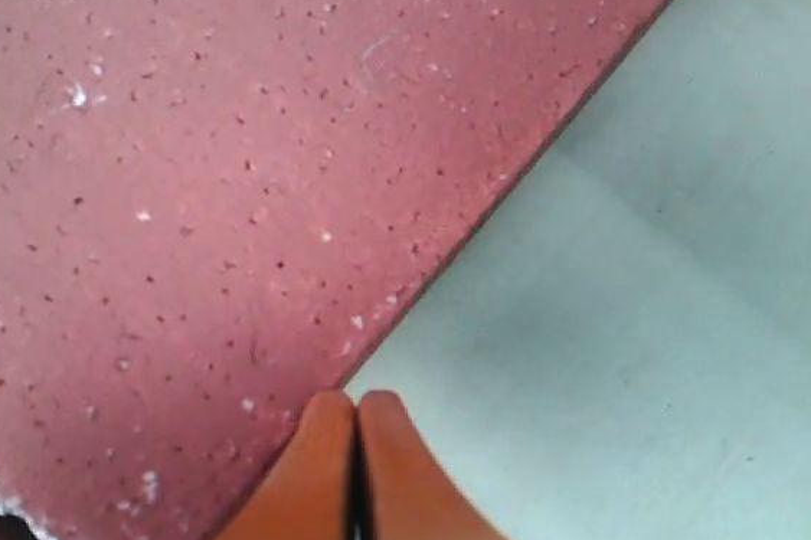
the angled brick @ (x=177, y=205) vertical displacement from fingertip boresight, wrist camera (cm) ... up by 4
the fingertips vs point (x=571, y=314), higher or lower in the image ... lower
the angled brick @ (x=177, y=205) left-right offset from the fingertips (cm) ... left by 3
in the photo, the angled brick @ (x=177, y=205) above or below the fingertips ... above
